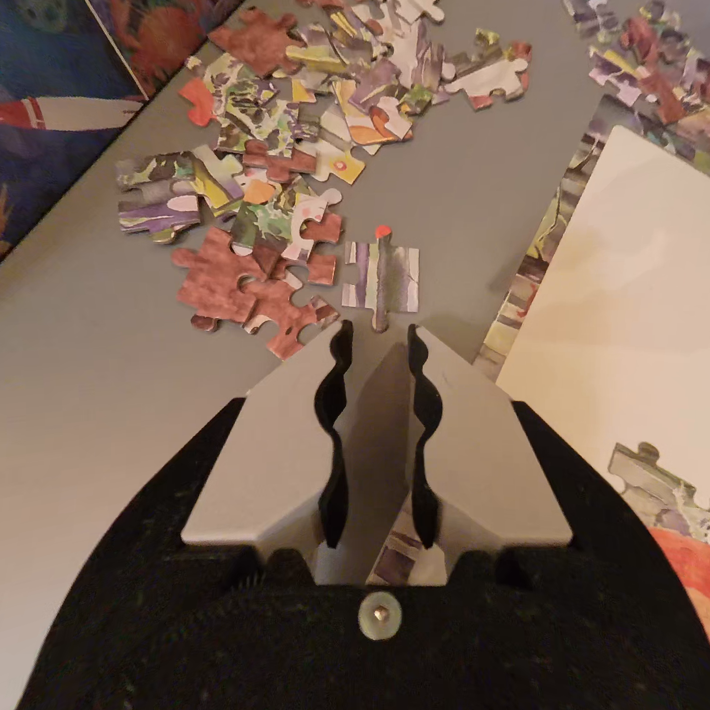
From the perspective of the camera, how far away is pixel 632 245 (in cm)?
18.1

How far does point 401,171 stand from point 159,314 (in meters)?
0.127

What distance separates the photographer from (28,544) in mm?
132

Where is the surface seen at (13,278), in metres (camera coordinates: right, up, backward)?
(-0.128, 0.028, -0.154)

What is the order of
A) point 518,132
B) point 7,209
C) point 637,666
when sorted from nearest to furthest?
point 637,666 < point 7,209 < point 518,132

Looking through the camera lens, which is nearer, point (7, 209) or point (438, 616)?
point (438, 616)

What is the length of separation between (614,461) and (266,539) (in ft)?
0.523

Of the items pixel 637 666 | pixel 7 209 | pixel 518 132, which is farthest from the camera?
pixel 518 132

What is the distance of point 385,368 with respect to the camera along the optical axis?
15.6 centimetres

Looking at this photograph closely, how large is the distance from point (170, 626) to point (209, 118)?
19.6 cm

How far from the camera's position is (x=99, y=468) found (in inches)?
5.49

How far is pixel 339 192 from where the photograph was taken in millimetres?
174

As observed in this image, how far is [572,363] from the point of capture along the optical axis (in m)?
0.163

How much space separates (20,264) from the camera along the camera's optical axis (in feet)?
0.509

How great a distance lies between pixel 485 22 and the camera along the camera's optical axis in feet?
0.687

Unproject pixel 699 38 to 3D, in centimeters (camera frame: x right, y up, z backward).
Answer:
(22.3, 20.3, -22.3)

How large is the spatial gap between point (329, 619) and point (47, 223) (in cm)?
18.4

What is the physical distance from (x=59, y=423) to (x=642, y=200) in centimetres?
28.8

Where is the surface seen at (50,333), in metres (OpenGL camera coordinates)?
(-0.113, 0.007, -0.150)

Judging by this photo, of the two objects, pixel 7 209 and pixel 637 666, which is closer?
pixel 637 666

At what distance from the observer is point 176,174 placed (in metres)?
0.165

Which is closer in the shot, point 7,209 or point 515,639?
point 515,639

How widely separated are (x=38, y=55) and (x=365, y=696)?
7.86 inches
